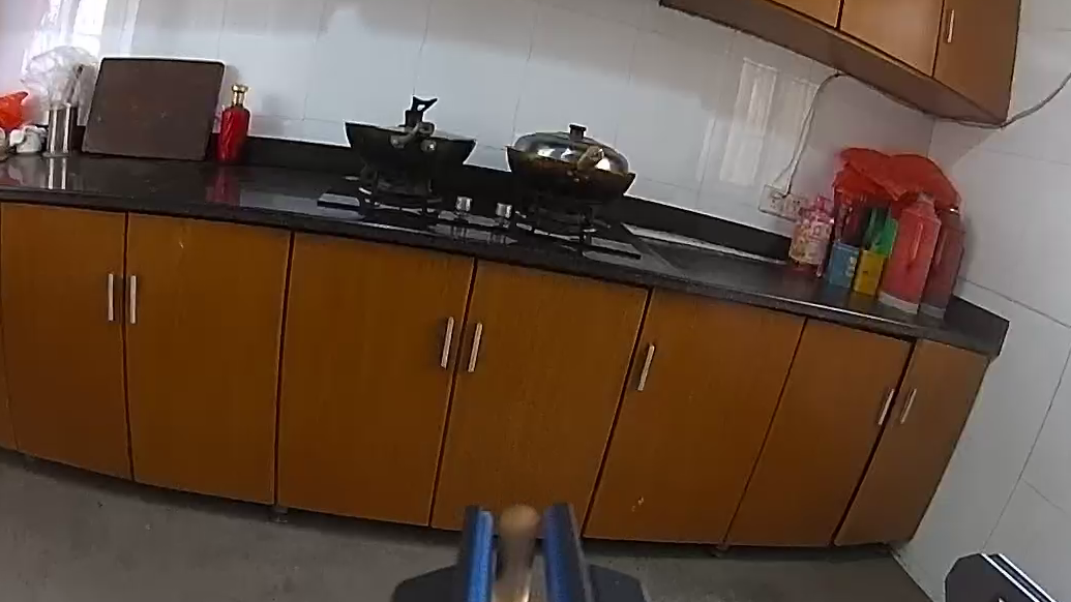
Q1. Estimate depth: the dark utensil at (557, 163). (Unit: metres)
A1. 1.389 metres

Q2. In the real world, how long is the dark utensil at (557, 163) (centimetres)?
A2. 25.6 centimetres

